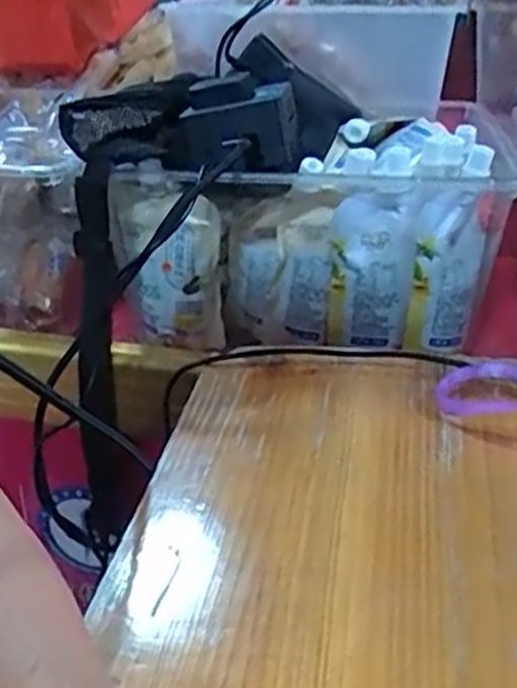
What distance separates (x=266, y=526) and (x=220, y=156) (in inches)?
11.25

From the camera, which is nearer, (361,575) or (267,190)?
(361,575)

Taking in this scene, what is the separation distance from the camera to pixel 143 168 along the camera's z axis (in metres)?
0.523

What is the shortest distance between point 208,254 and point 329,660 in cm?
32.8

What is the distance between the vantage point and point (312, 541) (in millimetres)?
333

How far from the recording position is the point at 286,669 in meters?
0.276

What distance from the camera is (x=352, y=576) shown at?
31.5cm

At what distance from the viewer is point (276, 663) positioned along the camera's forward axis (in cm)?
27.7

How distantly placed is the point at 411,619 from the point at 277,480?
0.325 ft

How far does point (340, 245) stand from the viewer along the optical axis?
537mm

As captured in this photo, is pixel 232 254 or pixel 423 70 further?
pixel 423 70

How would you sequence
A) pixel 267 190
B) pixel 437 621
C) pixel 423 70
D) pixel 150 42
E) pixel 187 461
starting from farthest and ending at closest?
pixel 150 42
pixel 423 70
pixel 267 190
pixel 187 461
pixel 437 621

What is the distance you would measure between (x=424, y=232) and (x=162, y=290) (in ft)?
0.628

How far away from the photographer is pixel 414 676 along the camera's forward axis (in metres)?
0.274

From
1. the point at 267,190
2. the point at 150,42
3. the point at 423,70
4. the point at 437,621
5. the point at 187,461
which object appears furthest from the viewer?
the point at 150,42

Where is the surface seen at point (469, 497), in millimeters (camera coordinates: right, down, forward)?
(96, 70, 356)

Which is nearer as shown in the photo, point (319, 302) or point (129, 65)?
point (319, 302)

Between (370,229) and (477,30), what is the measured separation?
0.316m

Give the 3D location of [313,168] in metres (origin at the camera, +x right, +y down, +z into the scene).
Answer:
(0.036, -0.116, 0.515)

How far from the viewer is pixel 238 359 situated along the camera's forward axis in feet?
1.614

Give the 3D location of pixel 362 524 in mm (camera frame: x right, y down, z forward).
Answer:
(46, 80, 344)

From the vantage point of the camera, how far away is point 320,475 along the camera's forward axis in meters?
0.374

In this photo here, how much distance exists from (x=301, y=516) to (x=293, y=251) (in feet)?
0.794
